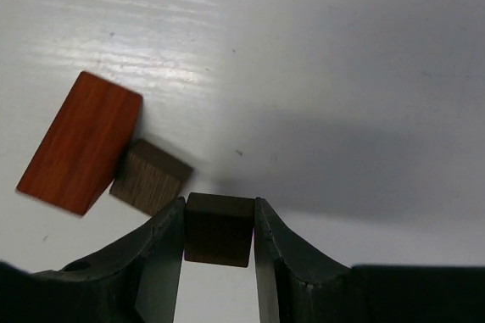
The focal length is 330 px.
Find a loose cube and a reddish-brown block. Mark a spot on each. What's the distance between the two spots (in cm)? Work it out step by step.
Loose cube: pixel (150, 178), depth ≈ 15.4 cm
Reddish-brown block: pixel (81, 155), depth ≈ 13.9 cm
Gap in the image plane ≈ 2.7 cm
Depth gap = 15.4 - 13.9 = 1.5 cm
Total distance = sqrt(gap in the image plane^2 + depth gap^2) = sqrt(2.7^2 + 1.5^2) = 3.1 cm
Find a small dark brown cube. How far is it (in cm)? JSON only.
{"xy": [218, 233], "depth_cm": 14.3}
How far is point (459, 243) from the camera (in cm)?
16.7
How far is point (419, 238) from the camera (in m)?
0.169
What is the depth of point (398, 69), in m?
0.131
